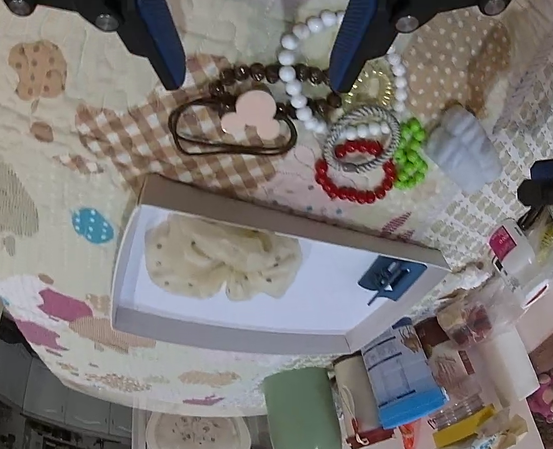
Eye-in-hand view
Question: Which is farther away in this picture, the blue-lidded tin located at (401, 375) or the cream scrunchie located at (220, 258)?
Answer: the blue-lidded tin

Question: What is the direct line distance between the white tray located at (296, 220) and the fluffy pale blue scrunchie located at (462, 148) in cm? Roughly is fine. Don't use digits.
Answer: fourteen centimetres

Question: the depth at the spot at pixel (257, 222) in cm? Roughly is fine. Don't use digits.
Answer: twenty-two centimetres

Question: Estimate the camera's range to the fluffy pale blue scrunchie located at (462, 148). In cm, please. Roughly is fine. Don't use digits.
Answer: twenty centimetres

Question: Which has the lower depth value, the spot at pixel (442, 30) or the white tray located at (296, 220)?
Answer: the spot at pixel (442, 30)

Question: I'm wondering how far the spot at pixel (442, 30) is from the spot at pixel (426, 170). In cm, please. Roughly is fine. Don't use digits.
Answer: twelve centimetres

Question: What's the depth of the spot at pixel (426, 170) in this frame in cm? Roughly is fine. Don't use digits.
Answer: twenty-four centimetres

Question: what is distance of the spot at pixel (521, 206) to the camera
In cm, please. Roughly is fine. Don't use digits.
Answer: thirty-three centimetres

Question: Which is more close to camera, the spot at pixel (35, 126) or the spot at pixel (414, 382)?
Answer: the spot at pixel (35, 126)

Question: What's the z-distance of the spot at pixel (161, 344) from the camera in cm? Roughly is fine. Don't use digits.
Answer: forty-one centimetres

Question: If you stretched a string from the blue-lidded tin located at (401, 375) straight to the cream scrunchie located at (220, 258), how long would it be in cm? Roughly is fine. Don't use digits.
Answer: thirty-six centimetres

